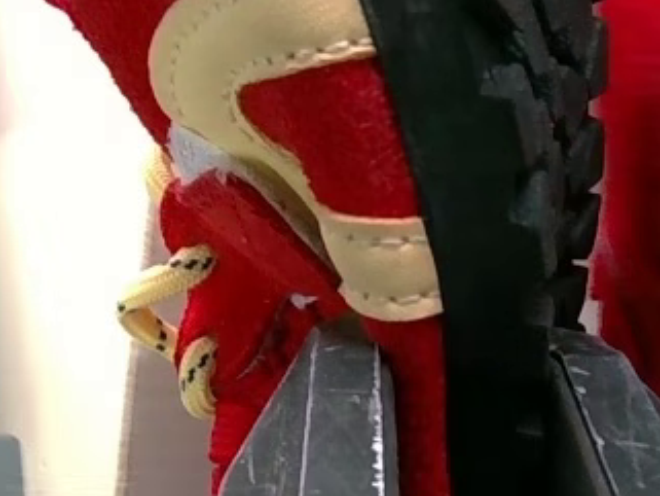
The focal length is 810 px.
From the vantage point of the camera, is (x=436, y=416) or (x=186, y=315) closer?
(x=436, y=416)

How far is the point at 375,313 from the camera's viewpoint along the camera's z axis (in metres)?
0.073

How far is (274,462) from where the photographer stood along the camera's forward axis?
6.4cm

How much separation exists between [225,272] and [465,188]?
46mm

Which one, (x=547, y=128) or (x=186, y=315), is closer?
(x=547, y=128)

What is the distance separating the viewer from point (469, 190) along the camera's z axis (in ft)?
0.221

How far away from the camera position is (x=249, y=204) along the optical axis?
8.0 centimetres

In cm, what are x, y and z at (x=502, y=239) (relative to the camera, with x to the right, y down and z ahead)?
(1.5, -0.1, 6.8)

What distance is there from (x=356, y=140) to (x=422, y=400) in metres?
0.025

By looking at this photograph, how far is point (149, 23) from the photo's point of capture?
7.2cm

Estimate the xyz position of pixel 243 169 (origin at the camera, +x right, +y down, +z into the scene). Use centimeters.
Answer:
(-0.8, -0.7, 7.8)

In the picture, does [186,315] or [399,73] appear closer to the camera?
[399,73]

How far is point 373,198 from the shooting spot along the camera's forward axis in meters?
0.069

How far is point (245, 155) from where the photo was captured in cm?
7.6

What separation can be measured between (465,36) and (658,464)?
38mm

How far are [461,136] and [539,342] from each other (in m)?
0.020

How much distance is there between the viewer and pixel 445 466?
2.96 inches

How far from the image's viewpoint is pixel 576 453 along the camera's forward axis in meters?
0.066

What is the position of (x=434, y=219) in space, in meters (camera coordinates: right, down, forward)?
(0.009, -0.002, 0.068)
